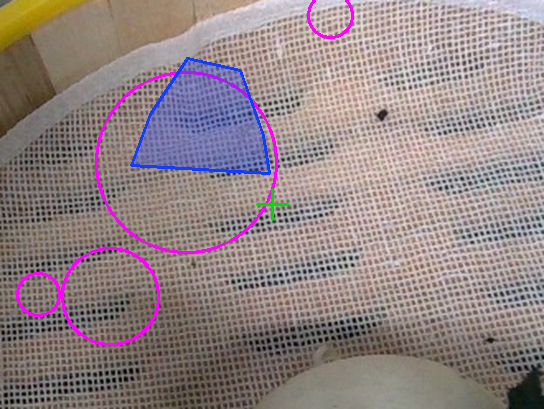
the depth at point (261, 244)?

5.5 inches

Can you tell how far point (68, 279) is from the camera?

5.2 inches

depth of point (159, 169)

5.7 inches

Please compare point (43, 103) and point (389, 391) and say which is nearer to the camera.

point (389, 391)

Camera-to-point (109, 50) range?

5.3 inches

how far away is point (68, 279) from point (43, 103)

1.5 inches

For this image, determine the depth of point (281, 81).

6.0 inches

